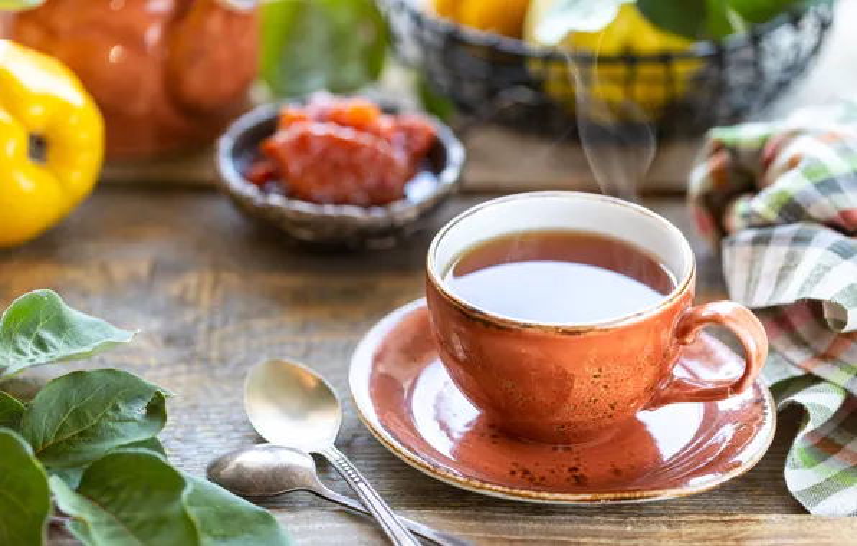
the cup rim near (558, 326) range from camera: 22 inches
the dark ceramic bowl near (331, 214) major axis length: 4 inches
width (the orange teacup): 3 inches
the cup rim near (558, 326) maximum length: 4 inches
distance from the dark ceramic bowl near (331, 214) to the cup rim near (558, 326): 8 inches
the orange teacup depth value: 22 inches
